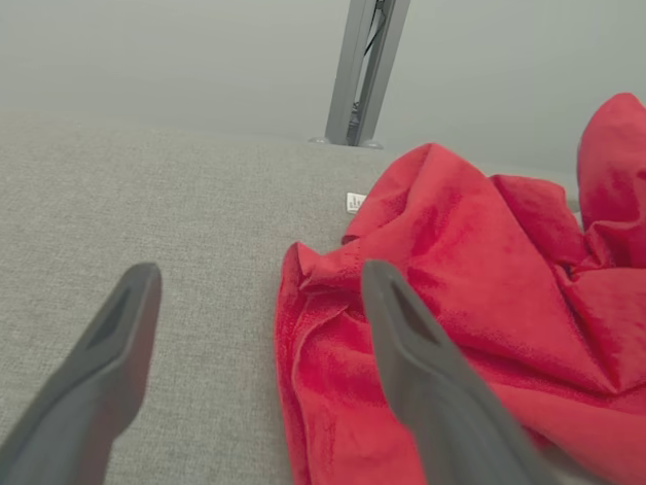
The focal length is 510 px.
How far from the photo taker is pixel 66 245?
259mm

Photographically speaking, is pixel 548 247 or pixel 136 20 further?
pixel 136 20

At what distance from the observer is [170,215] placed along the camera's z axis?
0.30 meters

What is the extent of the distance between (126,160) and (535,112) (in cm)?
58.3

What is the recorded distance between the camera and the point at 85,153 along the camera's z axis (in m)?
0.35

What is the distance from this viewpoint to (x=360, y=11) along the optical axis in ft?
2.04

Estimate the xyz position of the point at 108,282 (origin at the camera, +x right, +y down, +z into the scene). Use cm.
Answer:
(-10.6, 2.0, 24.3)

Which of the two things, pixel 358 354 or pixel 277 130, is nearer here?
pixel 358 354

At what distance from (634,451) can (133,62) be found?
25.47 inches

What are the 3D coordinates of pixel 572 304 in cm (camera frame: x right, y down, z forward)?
(11.7, 2.9, 25.9)

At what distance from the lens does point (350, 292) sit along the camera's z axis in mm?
236

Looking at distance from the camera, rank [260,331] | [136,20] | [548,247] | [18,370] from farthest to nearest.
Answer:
[136,20] → [548,247] → [260,331] → [18,370]

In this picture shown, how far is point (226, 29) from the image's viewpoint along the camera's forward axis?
2.029ft

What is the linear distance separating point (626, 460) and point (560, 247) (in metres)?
0.12

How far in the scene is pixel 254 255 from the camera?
277mm

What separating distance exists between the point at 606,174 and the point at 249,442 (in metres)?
0.23

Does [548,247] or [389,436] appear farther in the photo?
[548,247]

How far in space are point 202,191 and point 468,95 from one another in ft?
1.63

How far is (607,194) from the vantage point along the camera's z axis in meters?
0.29

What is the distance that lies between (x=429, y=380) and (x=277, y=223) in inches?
9.25

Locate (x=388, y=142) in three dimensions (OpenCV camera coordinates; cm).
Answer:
(9.0, -14.5, 74.7)

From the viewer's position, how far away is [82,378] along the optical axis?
0.235 feet

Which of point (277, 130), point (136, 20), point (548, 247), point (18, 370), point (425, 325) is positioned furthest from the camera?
point (277, 130)
